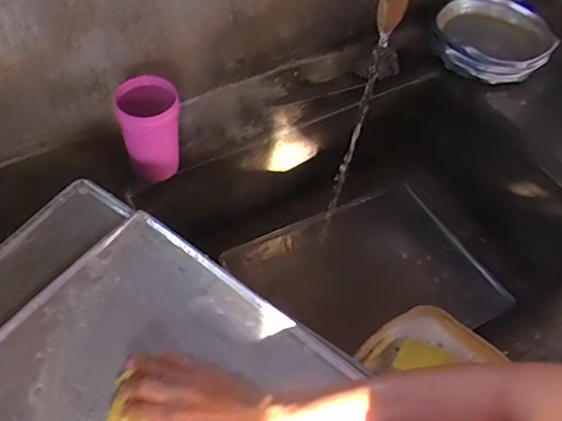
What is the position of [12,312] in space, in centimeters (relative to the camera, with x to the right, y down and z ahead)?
(-29.6, 11.3, 49.6)

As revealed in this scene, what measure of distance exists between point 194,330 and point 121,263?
0.12 metres

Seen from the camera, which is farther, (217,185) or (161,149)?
(217,185)

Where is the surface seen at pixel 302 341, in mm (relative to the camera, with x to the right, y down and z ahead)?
(20, 140, 519)

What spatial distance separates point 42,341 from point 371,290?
1.999 ft

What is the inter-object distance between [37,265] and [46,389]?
0.14 metres

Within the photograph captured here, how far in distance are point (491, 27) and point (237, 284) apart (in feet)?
2.46

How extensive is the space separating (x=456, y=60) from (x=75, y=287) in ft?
2.47

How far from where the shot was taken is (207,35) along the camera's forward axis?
2.550 ft

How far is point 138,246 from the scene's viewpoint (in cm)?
55.5

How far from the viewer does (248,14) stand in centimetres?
79.5

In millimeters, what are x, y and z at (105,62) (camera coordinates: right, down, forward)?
(-260, -216, 695)

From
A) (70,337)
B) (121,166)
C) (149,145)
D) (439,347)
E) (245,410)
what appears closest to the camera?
(245,410)

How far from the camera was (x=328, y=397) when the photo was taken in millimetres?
426

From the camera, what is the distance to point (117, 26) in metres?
0.67

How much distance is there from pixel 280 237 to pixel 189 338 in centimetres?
46.6

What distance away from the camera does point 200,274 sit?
54.5 cm

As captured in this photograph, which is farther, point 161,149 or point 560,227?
point 560,227

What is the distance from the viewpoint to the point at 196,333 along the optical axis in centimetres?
51.0

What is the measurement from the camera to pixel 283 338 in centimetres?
51.9

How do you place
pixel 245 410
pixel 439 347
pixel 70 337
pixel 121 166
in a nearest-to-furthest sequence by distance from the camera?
1. pixel 245 410
2. pixel 70 337
3. pixel 439 347
4. pixel 121 166

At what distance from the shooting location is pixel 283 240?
3.090 feet
